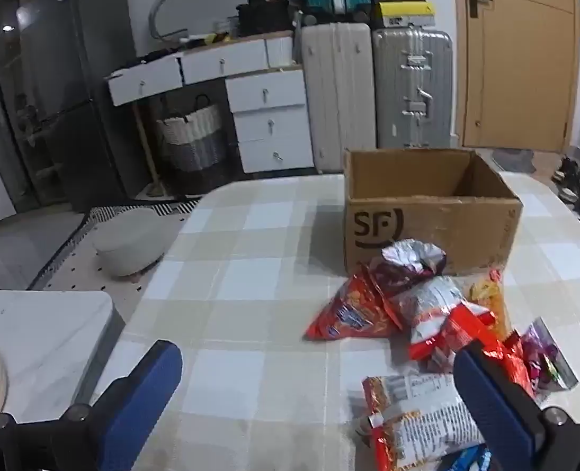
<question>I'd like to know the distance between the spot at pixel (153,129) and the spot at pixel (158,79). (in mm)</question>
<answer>456 mm</answer>
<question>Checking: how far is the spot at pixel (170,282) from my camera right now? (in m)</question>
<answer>0.451 m</answer>
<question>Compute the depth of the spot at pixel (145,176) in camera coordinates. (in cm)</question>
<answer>228.5 cm</answer>
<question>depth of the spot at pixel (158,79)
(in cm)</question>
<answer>165.2 cm</answer>
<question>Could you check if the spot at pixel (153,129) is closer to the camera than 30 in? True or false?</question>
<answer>false</answer>
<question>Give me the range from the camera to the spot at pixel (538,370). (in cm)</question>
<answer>21.5 cm</answer>
